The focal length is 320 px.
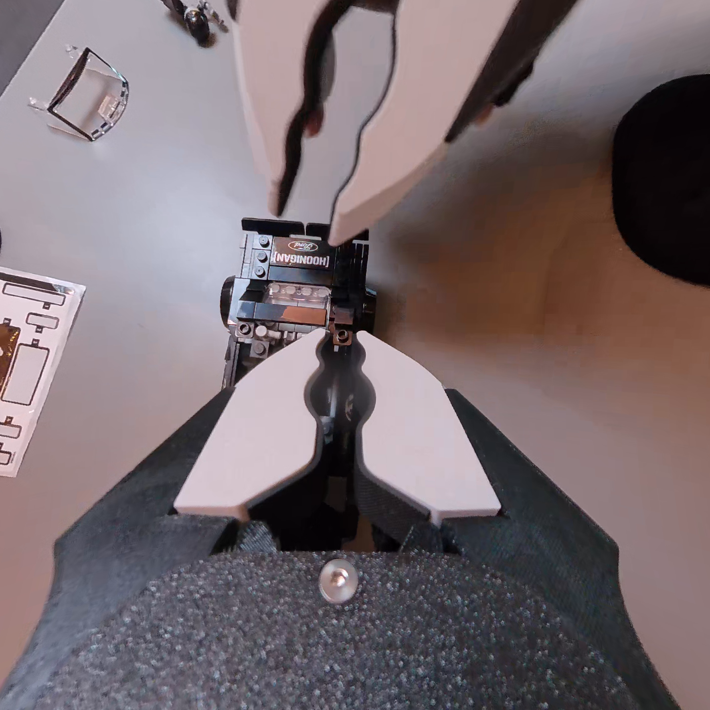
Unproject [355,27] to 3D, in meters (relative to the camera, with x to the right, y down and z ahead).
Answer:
(0.000, -0.222, 0.220)

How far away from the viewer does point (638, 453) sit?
17.6cm

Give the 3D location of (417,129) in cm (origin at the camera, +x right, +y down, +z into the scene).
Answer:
(1.9, -6.9, 10.0)

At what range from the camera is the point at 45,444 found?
6.55 inches

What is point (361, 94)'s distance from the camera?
0.693 feet

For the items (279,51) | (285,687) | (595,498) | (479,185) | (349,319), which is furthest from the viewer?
(479,185)

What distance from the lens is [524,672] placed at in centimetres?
4.1

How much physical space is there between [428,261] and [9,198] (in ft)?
0.844

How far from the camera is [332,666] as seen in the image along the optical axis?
41mm

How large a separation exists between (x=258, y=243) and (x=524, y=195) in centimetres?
16.3

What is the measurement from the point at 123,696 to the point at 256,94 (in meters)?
0.139

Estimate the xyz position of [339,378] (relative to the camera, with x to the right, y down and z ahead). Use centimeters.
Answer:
(-0.8, 1.0, 14.8)

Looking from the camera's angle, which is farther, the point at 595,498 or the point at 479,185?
the point at 479,185

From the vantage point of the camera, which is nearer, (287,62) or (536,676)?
(536,676)

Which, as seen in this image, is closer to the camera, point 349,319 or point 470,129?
point 349,319

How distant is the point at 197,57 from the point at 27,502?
287 mm

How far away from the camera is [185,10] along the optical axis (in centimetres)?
20.4

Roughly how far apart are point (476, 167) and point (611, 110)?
9.8 cm

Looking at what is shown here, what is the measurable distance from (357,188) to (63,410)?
190 millimetres

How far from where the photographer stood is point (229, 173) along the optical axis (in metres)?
0.199

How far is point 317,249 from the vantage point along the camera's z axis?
0.163 meters

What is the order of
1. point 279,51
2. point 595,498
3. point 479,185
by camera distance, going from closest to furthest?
point 279,51, point 595,498, point 479,185

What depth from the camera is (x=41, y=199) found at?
0.191 m
